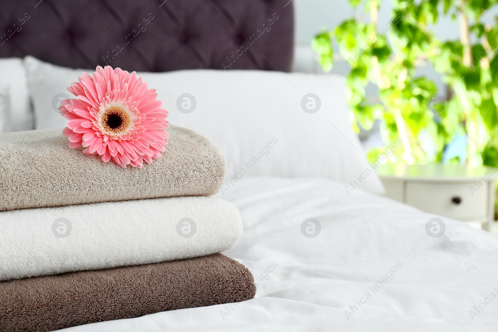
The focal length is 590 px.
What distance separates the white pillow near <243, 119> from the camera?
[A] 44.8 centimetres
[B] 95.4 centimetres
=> B
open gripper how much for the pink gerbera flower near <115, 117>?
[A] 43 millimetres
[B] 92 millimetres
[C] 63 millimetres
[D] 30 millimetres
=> B
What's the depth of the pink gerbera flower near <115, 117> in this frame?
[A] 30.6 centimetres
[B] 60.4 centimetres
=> B
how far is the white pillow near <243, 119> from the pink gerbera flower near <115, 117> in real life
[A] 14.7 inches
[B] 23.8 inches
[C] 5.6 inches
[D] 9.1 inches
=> A
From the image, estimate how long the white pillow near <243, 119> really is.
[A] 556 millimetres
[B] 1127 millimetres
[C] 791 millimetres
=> A
